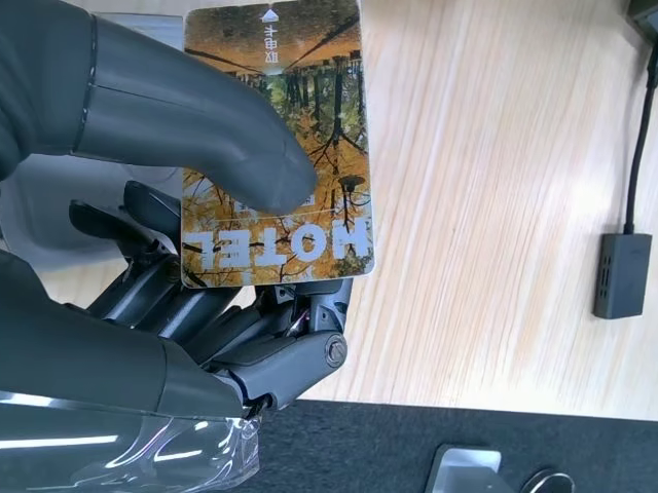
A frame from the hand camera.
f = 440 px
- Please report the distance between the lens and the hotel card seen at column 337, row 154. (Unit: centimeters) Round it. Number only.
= 12
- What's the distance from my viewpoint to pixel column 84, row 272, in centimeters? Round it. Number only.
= 20
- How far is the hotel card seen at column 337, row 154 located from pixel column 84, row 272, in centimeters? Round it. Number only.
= 14
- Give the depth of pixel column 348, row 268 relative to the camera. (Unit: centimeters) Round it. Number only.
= 12
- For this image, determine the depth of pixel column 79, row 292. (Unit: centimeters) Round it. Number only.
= 20
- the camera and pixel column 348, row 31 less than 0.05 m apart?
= nope
